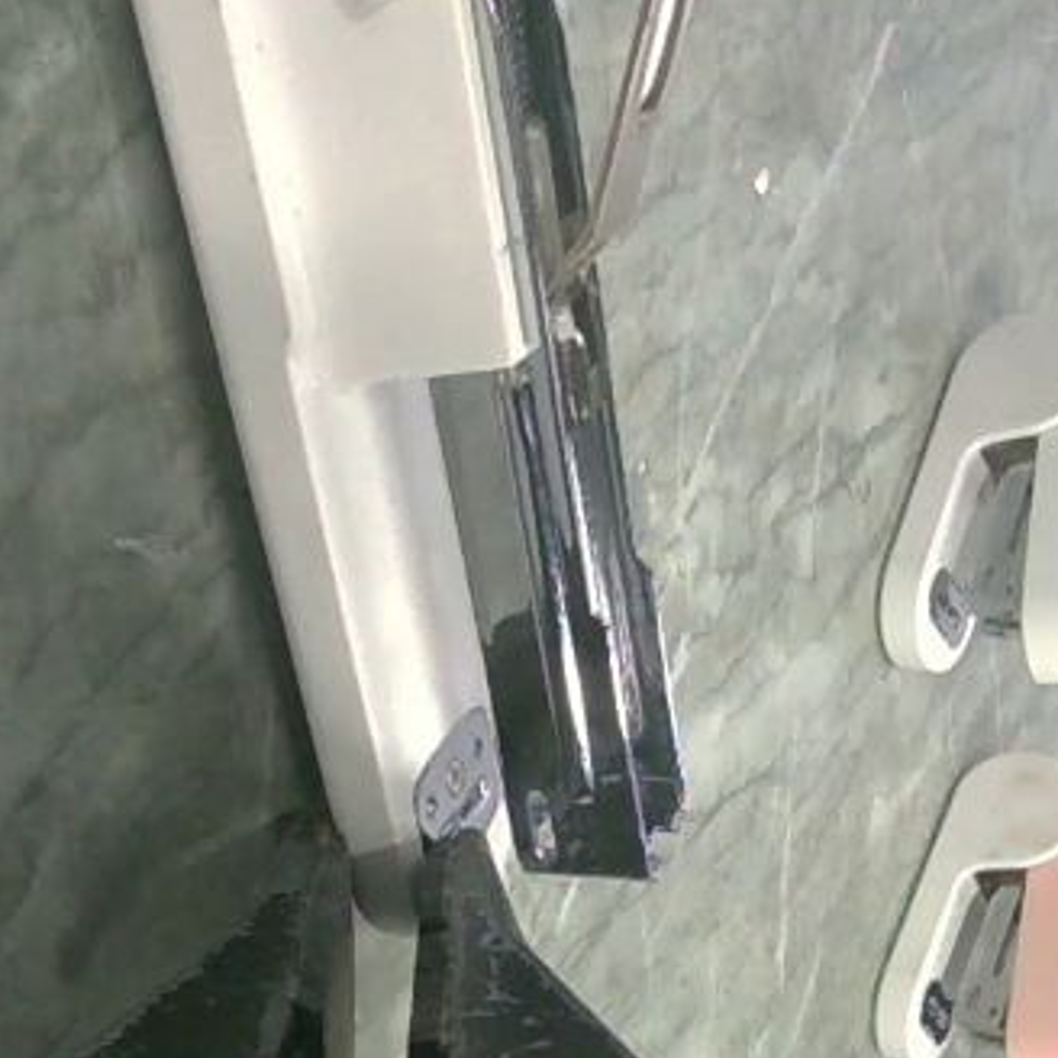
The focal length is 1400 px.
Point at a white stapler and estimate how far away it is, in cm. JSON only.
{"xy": [1008, 959], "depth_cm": 27.1}
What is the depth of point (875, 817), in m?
0.26
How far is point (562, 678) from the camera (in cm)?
13.6
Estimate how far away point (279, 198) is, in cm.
11.3
